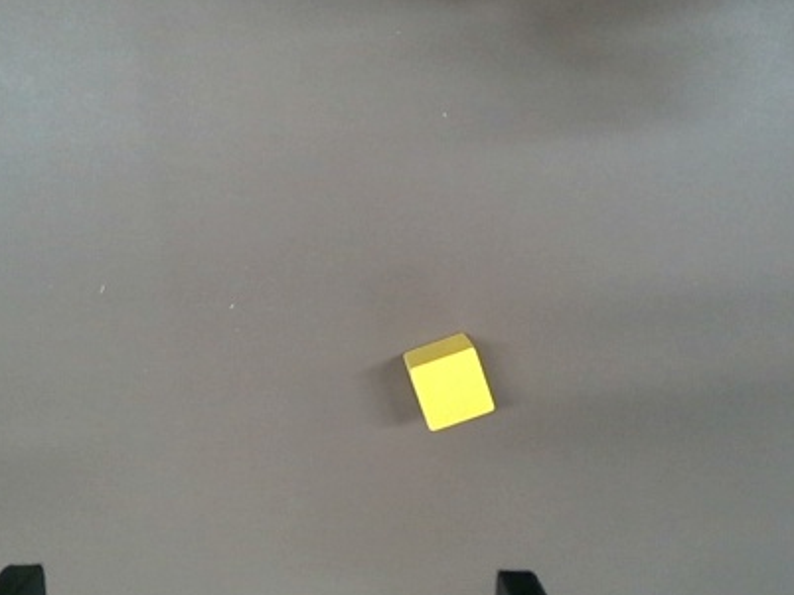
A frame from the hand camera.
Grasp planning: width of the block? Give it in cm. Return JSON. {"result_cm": 5}
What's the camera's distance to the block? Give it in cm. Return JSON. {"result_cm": 54}
